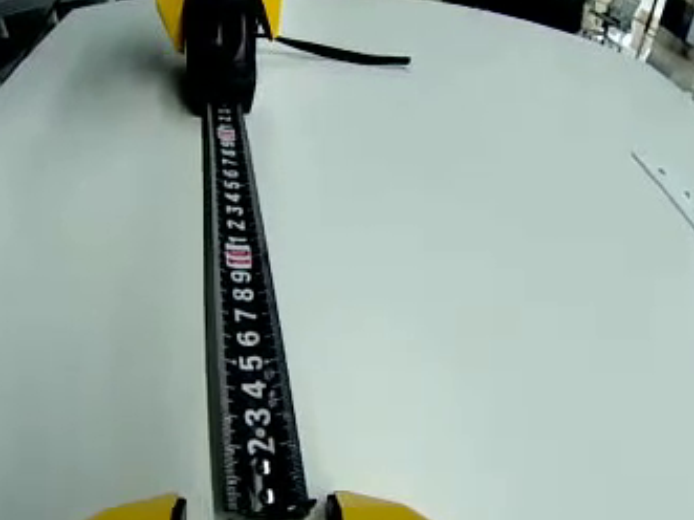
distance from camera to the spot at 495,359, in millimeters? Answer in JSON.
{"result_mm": 173}
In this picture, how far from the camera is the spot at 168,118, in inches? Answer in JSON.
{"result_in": 10.3}
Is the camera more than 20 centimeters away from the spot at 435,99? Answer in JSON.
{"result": true}
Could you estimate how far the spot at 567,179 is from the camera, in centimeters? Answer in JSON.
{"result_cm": 28.8}
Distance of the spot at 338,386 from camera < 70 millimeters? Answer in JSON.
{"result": false}
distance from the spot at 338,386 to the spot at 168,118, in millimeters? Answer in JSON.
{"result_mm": 209}
